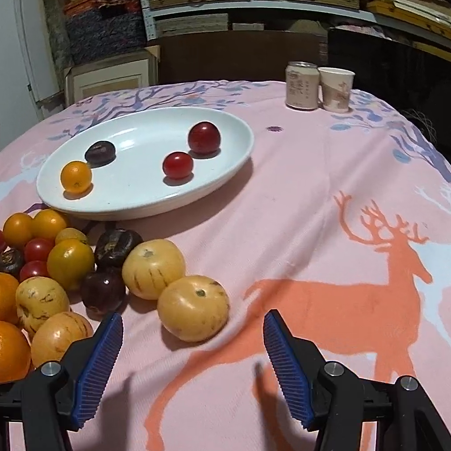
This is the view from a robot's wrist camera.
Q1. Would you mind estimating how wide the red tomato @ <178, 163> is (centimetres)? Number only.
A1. 3.0

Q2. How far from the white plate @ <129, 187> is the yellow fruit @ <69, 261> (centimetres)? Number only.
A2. 12.9

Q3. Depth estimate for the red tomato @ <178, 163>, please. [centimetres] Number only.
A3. 26.1

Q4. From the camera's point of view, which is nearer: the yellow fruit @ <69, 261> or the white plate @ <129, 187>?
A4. yellow fruit

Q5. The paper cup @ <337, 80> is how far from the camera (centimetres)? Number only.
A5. 38.5

